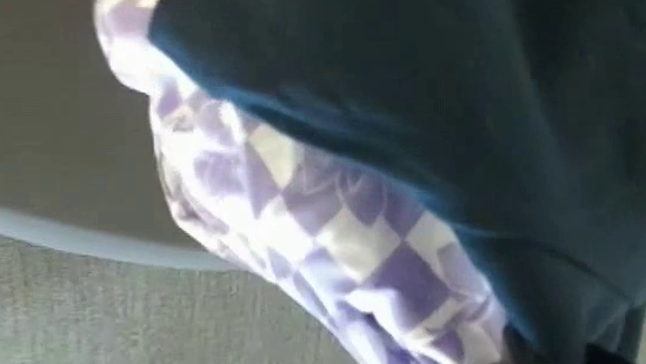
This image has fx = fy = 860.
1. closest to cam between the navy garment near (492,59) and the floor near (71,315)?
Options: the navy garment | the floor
the navy garment
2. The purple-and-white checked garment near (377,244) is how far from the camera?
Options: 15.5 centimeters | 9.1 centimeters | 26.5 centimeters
15.5 centimeters
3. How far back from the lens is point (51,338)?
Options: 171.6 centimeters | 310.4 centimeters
171.6 centimeters
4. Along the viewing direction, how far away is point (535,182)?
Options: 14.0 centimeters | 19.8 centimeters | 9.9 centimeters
14.0 centimeters
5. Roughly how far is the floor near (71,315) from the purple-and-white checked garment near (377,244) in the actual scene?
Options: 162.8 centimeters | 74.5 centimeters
162.8 centimeters
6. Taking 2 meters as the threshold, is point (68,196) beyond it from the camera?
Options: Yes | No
No
